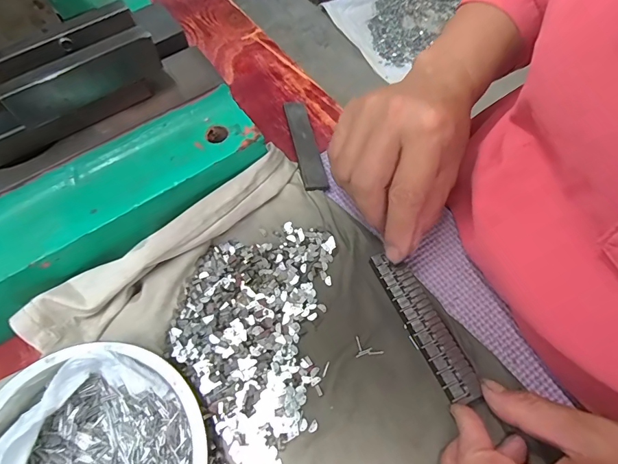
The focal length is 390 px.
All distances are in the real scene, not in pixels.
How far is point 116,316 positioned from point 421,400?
18.7 cm

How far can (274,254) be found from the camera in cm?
26.3

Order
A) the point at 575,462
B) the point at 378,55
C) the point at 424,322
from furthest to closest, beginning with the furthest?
the point at 378,55 → the point at 424,322 → the point at 575,462

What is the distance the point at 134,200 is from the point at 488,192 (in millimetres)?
213

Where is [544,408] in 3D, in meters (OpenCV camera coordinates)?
(0.113, 0.085, 0.188)

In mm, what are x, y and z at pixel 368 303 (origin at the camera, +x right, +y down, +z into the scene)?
(38, 45, 249)

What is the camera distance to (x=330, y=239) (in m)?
0.269

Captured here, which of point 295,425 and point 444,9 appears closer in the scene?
point 295,425

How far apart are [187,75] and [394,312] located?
0.208 meters

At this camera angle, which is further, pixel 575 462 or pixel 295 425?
pixel 295 425

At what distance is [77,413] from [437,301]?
22.0cm

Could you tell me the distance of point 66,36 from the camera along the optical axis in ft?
0.735

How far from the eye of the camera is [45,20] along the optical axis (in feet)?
0.718

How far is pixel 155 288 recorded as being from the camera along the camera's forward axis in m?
0.242

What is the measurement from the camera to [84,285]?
231mm

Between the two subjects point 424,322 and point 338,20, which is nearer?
point 424,322

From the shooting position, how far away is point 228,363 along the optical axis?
0.228 meters

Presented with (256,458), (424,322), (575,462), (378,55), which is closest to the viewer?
(575,462)

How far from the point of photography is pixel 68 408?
222 millimetres

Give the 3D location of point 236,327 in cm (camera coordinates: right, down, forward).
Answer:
(-4.3, 5.7, 23.6)

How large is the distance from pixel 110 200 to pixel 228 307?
9.7 cm

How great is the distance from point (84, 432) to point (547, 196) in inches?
11.32

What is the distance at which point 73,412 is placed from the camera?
0.729 ft
